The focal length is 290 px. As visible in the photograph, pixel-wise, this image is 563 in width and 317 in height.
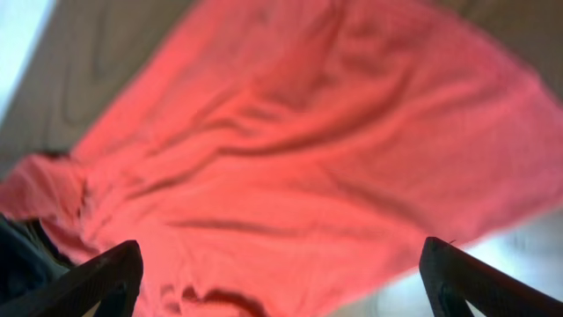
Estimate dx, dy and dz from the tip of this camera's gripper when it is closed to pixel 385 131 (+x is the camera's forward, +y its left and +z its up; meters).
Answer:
(0.177, -0.102, 0.059)

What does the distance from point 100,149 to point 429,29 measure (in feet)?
1.46

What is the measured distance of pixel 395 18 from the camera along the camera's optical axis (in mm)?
242

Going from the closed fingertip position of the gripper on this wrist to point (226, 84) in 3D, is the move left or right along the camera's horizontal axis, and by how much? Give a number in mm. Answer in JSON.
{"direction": "left", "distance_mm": 58}

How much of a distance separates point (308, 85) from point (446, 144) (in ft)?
0.46

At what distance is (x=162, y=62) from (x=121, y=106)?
0.10 metres

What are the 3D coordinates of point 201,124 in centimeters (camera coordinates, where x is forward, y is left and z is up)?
(34.5, 9.4, 4.0)

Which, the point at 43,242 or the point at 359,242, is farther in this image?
the point at 43,242

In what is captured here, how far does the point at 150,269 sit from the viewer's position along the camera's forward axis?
0.47 meters

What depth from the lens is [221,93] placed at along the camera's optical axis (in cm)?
32.3

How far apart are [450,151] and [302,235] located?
18.2 cm

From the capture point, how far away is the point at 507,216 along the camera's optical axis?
0.26 metres

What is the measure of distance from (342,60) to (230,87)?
125 mm

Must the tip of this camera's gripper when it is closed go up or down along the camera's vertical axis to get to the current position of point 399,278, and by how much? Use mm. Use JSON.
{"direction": "down", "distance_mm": 99}

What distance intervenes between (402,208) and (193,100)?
26.2 centimetres

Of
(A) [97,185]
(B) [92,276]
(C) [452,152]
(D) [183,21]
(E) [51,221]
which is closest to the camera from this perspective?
(B) [92,276]

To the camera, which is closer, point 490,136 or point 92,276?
point 92,276

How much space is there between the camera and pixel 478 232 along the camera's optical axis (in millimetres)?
268

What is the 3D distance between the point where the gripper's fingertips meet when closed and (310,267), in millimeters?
277

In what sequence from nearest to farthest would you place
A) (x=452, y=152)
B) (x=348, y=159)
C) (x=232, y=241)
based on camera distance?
(x=452, y=152) → (x=348, y=159) → (x=232, y=241)

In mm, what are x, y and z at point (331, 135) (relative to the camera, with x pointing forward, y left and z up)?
(291, -53, 23)

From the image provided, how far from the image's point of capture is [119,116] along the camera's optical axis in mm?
389

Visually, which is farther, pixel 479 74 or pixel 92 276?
pixel 479 74

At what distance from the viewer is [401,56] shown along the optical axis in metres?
0.25

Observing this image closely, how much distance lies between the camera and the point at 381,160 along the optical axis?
281 millimetres

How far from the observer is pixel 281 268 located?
367mm

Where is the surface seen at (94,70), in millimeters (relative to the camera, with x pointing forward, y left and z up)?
(380, 248, 117)
